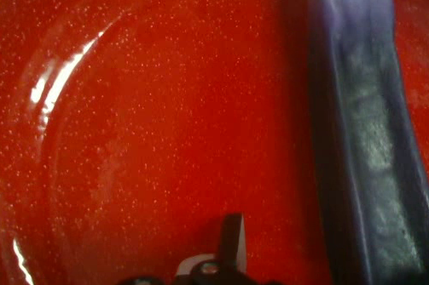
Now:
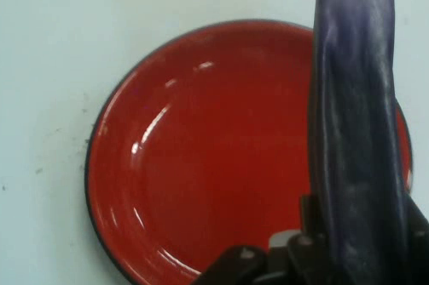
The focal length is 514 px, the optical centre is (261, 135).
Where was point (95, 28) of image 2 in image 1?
out of view
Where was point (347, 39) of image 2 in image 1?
moved
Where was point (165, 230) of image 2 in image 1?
[67, 244]
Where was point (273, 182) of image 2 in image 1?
[304, 229]
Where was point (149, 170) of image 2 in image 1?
[84, 114]
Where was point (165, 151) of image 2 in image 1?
[128, 89]
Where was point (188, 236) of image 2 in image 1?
[106, 274]
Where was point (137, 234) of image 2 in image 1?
[8, 237]
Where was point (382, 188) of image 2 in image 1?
moved
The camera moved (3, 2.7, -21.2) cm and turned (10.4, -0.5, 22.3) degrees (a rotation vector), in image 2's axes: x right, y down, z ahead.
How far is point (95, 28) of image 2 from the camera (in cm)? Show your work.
Same point in image 1: out of view, so can't triangulate
Estimated depth: about 47.5 cm
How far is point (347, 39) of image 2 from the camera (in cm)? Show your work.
Same point in image 1: it moved, so can't triangulate
Estimated depth: about 16.7 cm
